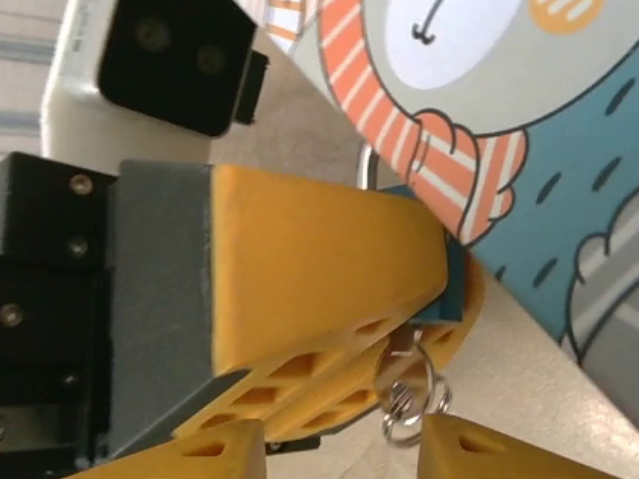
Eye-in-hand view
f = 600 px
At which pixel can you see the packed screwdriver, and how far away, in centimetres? This image doesn't seem to have a packed screwdriver in it.
Estimate how far from the lens the spot at (299, 161) is. Answer in a sentence. The spot at (299, 161) sits about 25.7 centimetres away.
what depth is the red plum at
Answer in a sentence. I don't see any red plum in this image.
How far into the scene is the key, counting from the camera? Answer in a sentence. It's about 11.0 centimetres away.
How far is the spot at (146, 387) from the spot at (28, 176)? Tell me briefly. Straight line: 5.5 centimetres.
